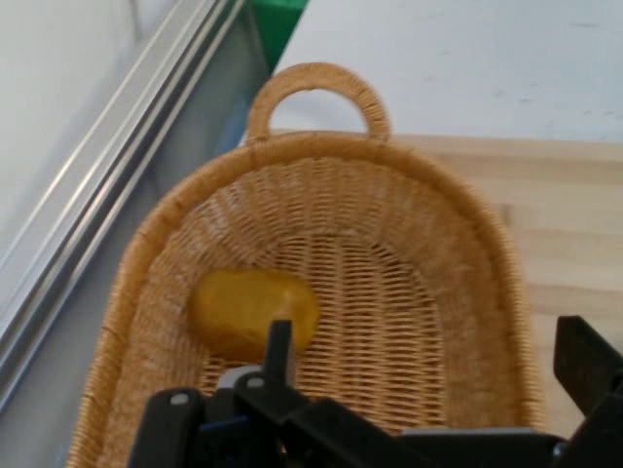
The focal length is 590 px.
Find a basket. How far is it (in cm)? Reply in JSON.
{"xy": [405, 257], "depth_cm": 44.5}
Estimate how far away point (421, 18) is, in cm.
63.2
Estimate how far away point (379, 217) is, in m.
0.459
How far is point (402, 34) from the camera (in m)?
0.622
